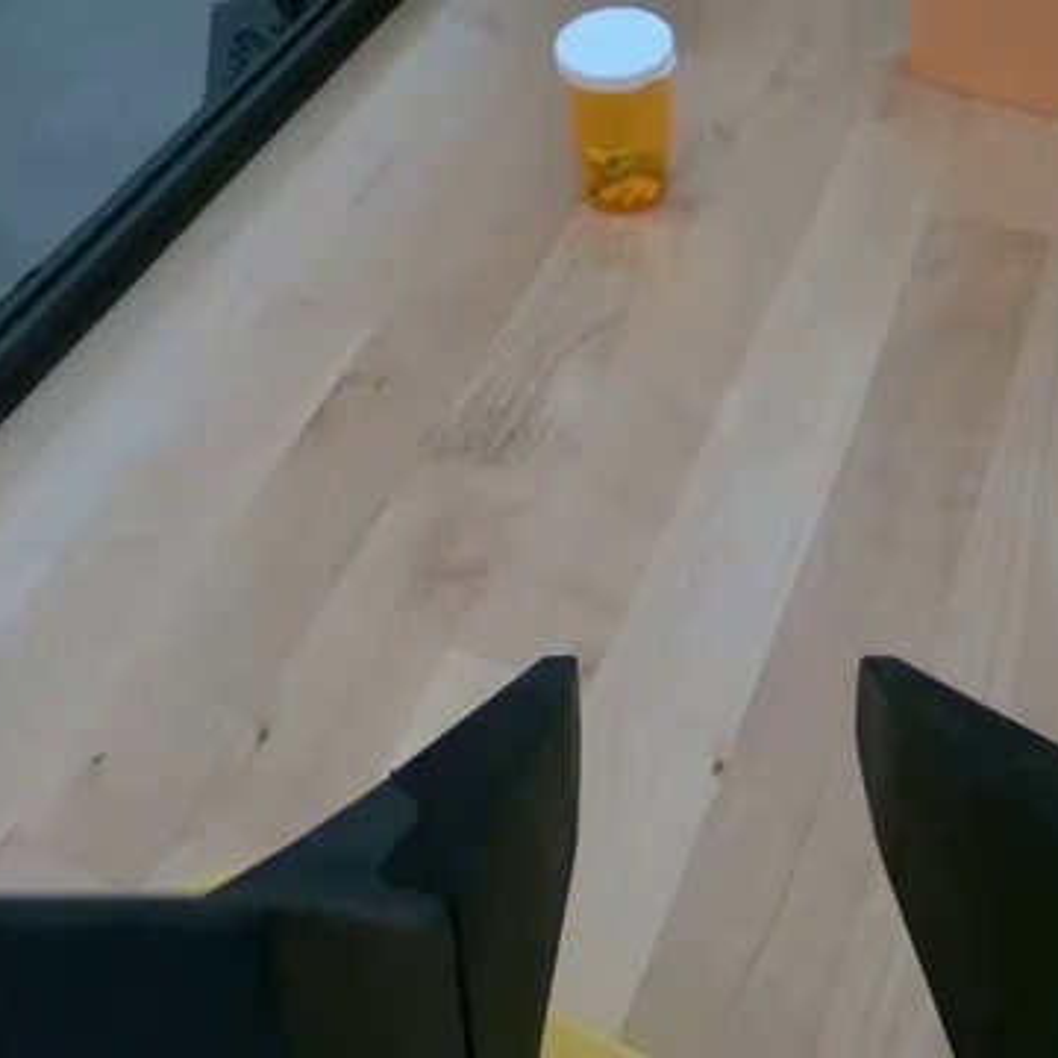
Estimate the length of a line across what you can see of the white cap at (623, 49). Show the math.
Real size ≈ 4.4 cm
Edges: (556, 49), (674, 49)
Size in the image = 674 - 556 = 118 px
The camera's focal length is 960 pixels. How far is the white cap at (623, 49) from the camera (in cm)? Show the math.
Depth = focal length × real size / size in the image = 960 × 4.4 / 118 = 35.8 cm
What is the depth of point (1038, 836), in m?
0.07
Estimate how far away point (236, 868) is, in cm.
26.8
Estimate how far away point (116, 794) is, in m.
0.28
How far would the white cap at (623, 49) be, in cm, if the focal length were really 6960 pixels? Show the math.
Depth = focal length × real size / size in the image = 6960 × 4.4 / 118 = 259.5 cm
